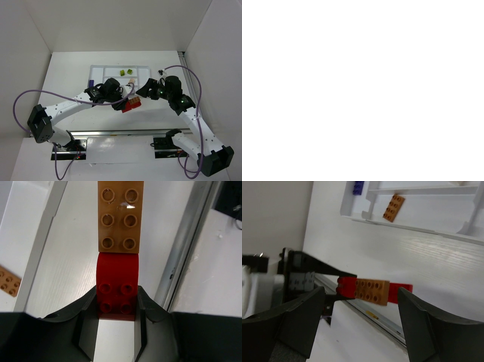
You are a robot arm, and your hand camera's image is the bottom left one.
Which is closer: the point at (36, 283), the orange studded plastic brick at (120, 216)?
It's the orange studded plastic brick at (120, 216).
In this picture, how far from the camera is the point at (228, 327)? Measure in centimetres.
About 3.3 centimetres.
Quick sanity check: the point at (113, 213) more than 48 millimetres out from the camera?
Yes
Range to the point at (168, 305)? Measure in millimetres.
Close to 319 millimetres.
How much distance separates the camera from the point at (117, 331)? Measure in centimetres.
About 30.5 centimetres from the camera.
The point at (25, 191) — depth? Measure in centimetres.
I'd estimate 25.9 centimetres.
